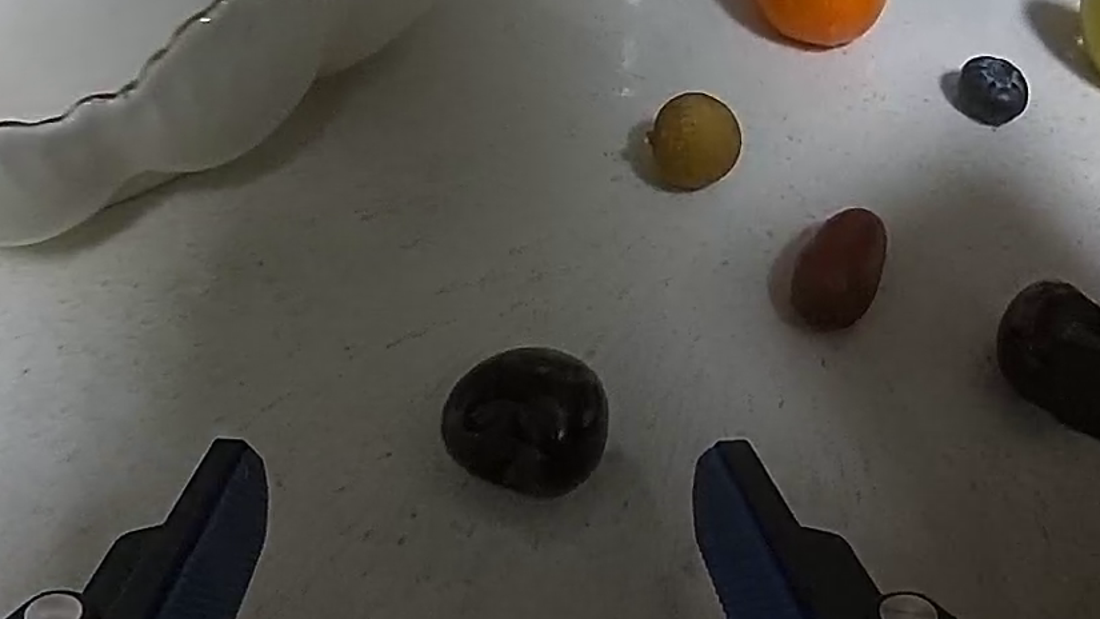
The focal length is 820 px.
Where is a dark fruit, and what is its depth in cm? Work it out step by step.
Position in the image: (528, 410)
Endpoints: (450, 392), (605, 443)
Span in pixels = √((605 - 450)² + (443 - 392)²) = 163 px
Real span ≈ 2.8 cm
Distance = focal length × real span / span in pixels = 820 × 2.8 / 163 = 14.1 cm
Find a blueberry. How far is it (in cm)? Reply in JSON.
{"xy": [988, 91], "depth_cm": 19.7}
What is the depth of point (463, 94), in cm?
22.3
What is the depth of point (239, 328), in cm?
17.7
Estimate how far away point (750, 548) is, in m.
0.093
